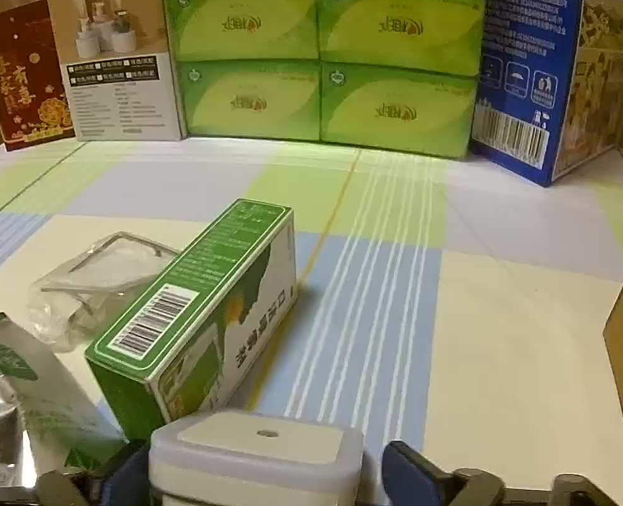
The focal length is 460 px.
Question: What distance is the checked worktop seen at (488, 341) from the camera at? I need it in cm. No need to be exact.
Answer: 22 cm

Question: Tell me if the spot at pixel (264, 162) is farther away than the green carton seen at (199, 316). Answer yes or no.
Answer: yes

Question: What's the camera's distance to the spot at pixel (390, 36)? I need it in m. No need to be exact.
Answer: 0.35 m

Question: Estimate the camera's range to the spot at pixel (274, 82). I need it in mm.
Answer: 391 mm

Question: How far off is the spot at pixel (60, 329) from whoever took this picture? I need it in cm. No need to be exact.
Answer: 23 cm

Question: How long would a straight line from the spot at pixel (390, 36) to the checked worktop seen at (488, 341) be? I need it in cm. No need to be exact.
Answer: 25 cm

